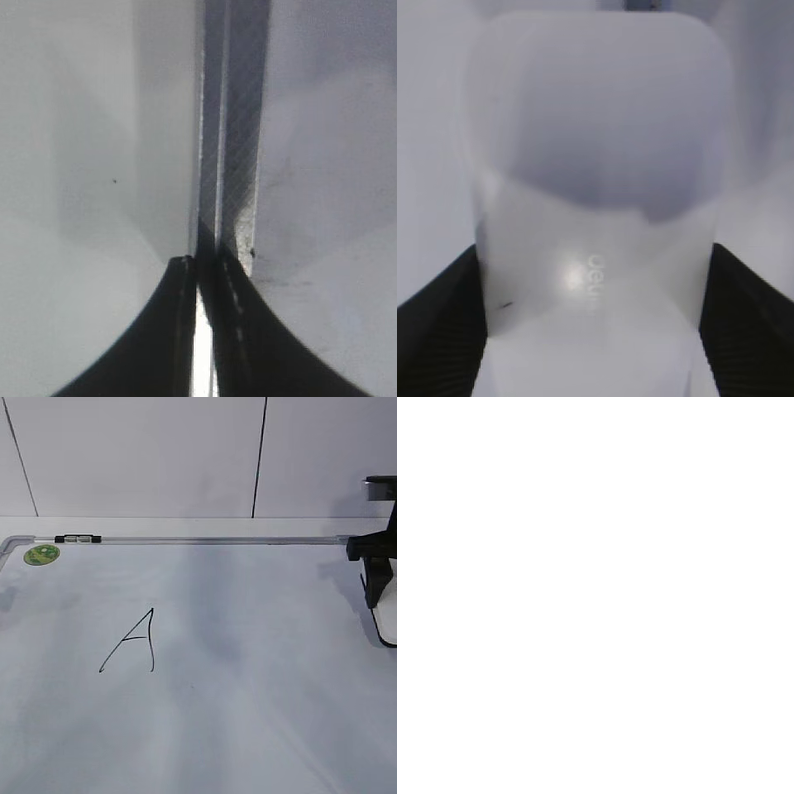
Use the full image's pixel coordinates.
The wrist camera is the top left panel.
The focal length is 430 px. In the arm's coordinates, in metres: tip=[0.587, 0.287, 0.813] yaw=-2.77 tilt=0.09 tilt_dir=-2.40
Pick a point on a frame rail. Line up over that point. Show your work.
Frame rail: at (236, 113)
Going straight down, the gripper lands at: (203, 287)
Error right in the picture ~ 0.008 m
Error up in the picture ~ 0.053 m
Picture right, in the arm's axes = (cos(yaw), sin(yaw)) = (cos(-2.77), sin(-2.77)) = (-0.932, -0.363)
Picture up, in the arm's axes = (-sin(yaw), cos(yaw)) = (0.363, -0.932)
Move = error right * picture right + error up * picture up = 0.008 * (-0.932, -0.363) + 0.053 * (0.363, -0.932) = (0.012, -0.052) m
Target = tip + move = (0.587, 0.287) + (0.012, -0.052) = (0.599, 0.235) m
Length of the move = sqrt(0.012**2 + (-0.052)**2) = 0.053 m
Lined up already (within 0.02 m)? 0.053 >= 0.02, so no
